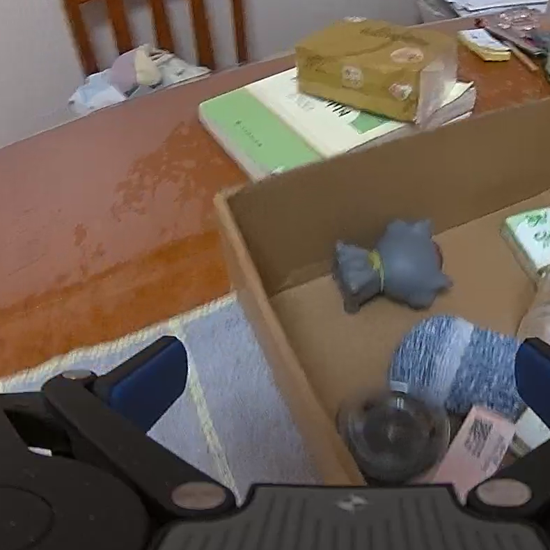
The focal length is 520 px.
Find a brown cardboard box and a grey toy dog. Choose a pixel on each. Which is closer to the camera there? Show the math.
Brown cardboard box: pixel (390, 70), depth ≈ 44.1 cm
Grey toy dog: pixel (401, 268), depth ≈ 33.6 cm
Compare the depths: 33.6 < 44.1
Closer: grey toy dog
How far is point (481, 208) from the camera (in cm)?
41.0
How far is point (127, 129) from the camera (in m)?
0.511
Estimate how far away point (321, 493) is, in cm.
6.1
